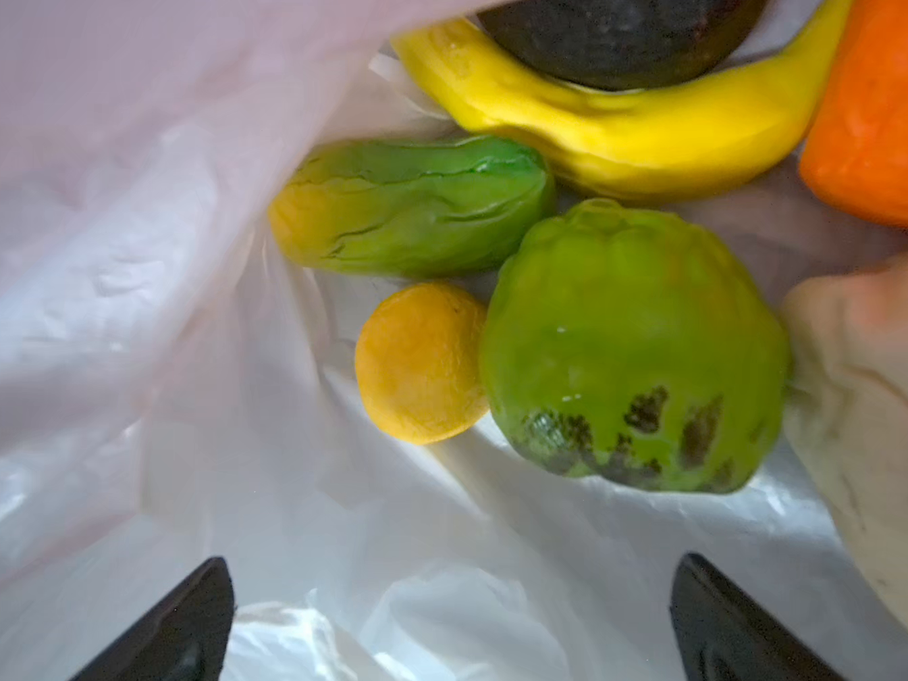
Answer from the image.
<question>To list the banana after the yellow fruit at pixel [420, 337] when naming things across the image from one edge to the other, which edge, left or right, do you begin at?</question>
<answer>left</answer>
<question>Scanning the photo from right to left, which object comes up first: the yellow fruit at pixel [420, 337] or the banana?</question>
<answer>the banana</answer>
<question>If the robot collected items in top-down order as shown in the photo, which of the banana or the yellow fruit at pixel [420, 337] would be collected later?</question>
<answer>the yellow fruit</answer>
